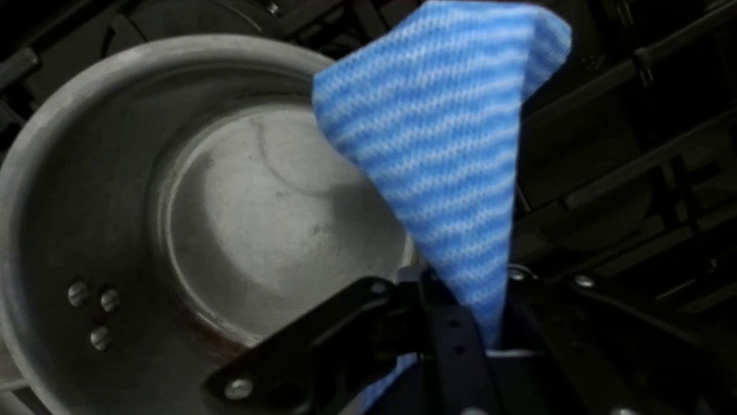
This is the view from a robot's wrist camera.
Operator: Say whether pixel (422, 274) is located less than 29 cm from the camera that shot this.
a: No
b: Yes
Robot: b
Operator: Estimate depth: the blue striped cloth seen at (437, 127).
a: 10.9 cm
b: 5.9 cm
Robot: a
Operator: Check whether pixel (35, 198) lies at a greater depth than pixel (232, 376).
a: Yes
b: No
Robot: a
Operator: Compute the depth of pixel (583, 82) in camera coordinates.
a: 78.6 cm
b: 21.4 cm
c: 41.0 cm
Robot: b
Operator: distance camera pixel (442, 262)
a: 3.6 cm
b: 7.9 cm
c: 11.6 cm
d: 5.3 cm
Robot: c
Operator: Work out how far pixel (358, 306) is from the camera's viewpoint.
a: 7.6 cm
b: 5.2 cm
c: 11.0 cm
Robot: c
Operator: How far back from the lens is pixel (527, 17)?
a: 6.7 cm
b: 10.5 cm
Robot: b
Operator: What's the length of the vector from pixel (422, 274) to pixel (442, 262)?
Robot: 1.6 cm
